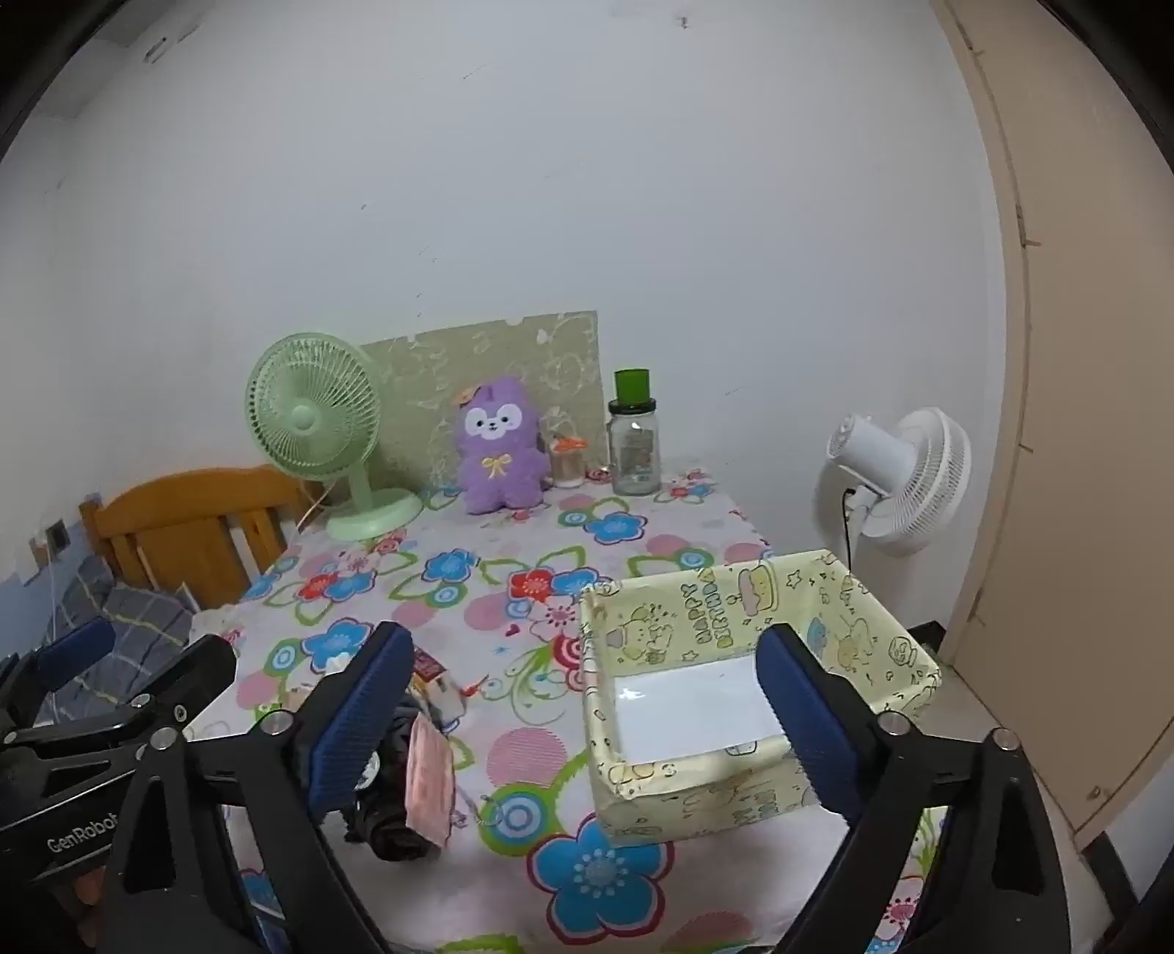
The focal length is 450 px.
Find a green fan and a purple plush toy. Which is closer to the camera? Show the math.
Green fan: pixel (312, 395), depth ≈ 50.7 cm
Purple plush toy: pixel (503, 465), depth ≈ 66.3 cm
Compare the depths: 50.7 < 66.3
Closer to the camera: green fan
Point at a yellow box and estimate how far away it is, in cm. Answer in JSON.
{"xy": [690, 617], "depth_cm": 31.5}
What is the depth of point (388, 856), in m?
0.18
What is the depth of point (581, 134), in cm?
57.7
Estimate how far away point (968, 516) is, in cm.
91.7
